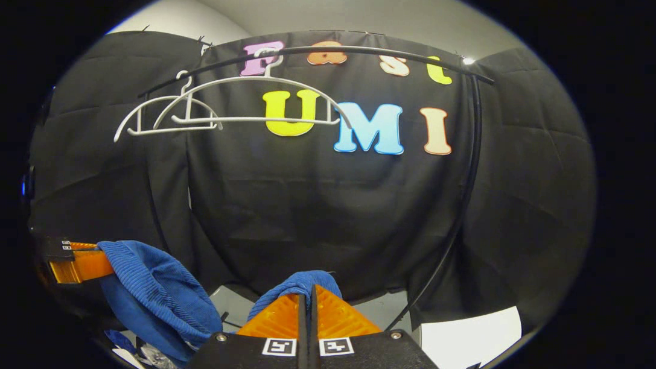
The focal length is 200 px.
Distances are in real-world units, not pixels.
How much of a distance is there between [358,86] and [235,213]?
1.049 m

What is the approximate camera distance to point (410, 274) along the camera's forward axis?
1061 millimetres

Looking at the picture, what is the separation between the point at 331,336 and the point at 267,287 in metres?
1.177

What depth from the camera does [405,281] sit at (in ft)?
3.559

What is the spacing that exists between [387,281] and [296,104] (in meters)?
1.316

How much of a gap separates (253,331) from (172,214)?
3.573 ft

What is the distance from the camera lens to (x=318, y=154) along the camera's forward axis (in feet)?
3.133

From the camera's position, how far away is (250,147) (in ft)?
3.120

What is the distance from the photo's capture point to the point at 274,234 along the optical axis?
966mm

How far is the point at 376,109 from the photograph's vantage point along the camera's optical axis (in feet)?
3.059

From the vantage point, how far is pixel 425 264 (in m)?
0.999

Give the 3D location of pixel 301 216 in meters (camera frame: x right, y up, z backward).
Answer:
(-0.134, -0.186, -0.964)

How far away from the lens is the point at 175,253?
760mm

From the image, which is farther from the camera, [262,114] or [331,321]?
[262,114]

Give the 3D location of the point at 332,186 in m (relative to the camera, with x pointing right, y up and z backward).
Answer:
(0.025, -0.012, -0.960)

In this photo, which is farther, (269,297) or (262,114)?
(262,114)

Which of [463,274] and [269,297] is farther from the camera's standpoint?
[463,274]
